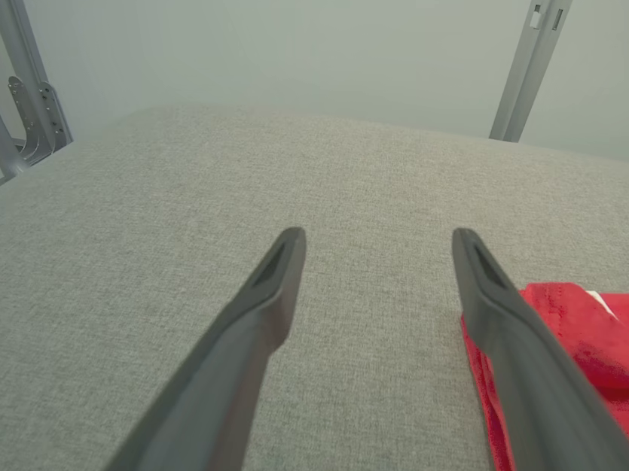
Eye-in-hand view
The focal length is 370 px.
Input: Depth estimate for pixel [103, 451], please. Measure in centimeters. Roughly is fine. Return JSON.
Output: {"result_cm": 16}
Input: Pixel [536, 41] — depth in centimeters? Roughly is fine. Return JSON.
Output: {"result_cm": 60}
Input: what is the distance from camera to pixel [48, 78] minus the distance to pixel [422, 437]
Measure in centimeters. Roughly is fine. Return JSON.
Output: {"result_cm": 61}
Input: I need the actual distance from pixel [536, 41] to pixel [103, 451], not the on-screen one. Measure in centimeters. Roughly is fine. Return JSON.
Output: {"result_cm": 78}
Input: What is the distance between the camera and pixel [209, 221] in centimeters? Roughly is fine. Return JSON.
Output: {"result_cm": 26}
Input: Judging by depth only, is pixel [206, 63] nearer to the viewer than pixel [208, 284]? Return JSON.
Output: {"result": false}
